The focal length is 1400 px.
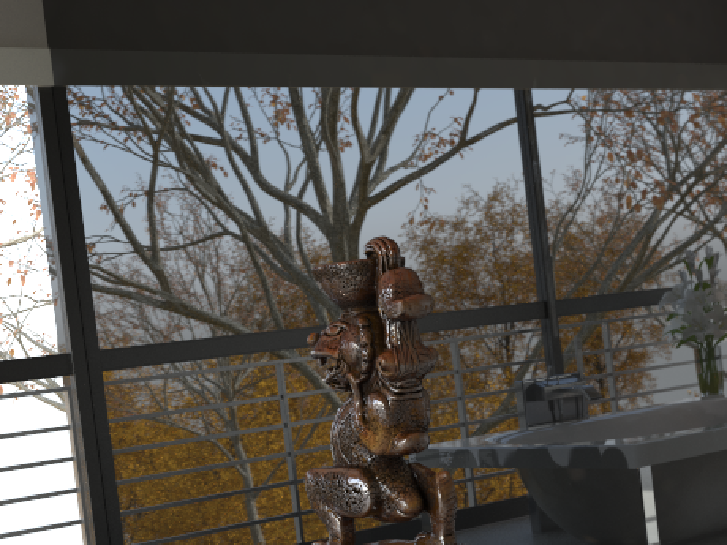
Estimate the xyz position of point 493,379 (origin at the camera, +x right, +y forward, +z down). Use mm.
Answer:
(345, 3703, 285)

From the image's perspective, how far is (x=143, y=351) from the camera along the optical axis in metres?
5.37

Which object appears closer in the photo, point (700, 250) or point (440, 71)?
point (700, 250)

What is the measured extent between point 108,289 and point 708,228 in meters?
3.06

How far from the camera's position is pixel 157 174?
5160mm

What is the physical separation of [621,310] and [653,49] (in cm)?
60

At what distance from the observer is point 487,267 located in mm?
3697

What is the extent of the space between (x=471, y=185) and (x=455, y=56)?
0.34 metres

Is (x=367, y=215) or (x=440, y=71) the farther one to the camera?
(x=367, y=215)

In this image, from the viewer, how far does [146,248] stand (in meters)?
5.28

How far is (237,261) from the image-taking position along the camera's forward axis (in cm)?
474

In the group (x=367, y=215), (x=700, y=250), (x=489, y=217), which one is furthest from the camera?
(x=367, y=215)

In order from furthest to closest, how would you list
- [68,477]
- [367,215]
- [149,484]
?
[68,477] → [149,484] → [367,215]

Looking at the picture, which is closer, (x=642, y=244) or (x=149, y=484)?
(x=642, y=244)

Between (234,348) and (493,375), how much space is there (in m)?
1.35

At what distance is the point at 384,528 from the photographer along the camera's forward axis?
415 cm

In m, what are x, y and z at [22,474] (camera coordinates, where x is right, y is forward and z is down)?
(-1.85, 7.52, 1.09)

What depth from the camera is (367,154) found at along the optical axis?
161 inches

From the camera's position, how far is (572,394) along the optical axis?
3464 millimetres

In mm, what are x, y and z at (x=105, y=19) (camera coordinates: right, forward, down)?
(-980, 5404, -953)

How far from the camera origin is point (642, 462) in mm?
3288

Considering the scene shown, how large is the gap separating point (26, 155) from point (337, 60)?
4.31m

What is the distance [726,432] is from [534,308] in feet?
2.16
